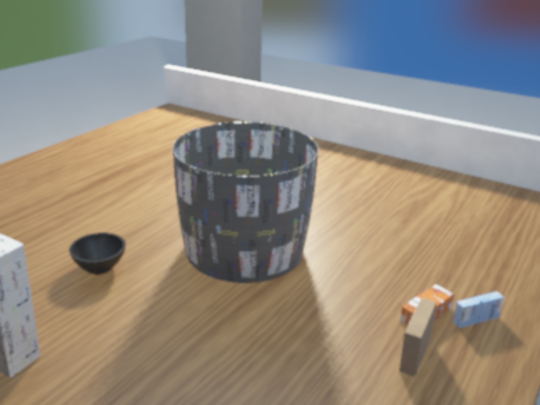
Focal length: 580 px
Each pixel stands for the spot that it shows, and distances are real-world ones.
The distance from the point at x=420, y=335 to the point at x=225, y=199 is 12.2 in.
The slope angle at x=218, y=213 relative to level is 87 deg.
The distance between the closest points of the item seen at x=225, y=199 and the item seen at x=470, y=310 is 9.4 in.
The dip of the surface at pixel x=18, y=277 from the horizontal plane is 90 deg.
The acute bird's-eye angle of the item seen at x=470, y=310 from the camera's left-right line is 23 deg.
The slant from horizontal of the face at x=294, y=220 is 85 deg.
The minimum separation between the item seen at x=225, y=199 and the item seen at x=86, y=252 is 3.6 in.
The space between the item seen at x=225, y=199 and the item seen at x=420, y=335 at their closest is 8.1 in.
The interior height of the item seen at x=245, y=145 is 7.3 in.
